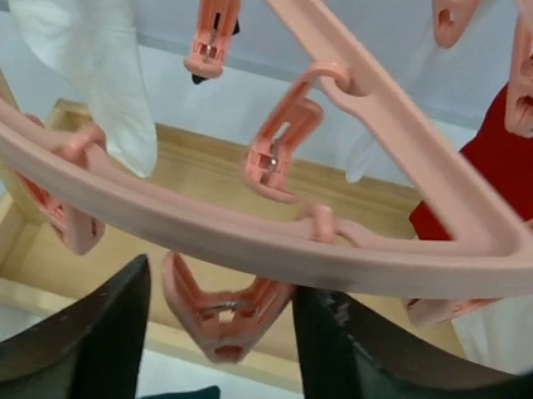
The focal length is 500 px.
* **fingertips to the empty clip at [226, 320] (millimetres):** 21
